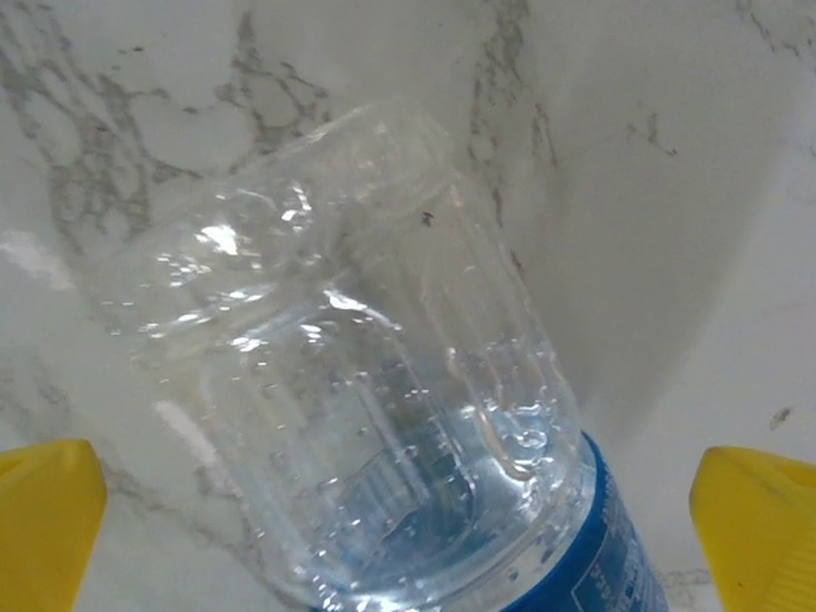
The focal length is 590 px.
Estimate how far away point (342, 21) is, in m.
0.124
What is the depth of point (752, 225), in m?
0.150
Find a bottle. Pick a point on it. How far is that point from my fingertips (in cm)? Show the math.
Where the fingertips would meet: at (395, 471), depth ≈ 9.5 cm
Bottle: at (363, 411), depth ≈ 14.3 cm
Ahead = object depth − fingertip depth = 14.3 − 9.5 = 4.8 cm
Right of the fingertips ≈ -0.7 cm
Down from the fingertips ≈ 0.0 cm
Straight-line distance = √(ahead² + right² + down²) = √(4.8² + (-0.7)² + 0.0²) = 4.9 cm
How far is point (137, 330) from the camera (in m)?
0.131
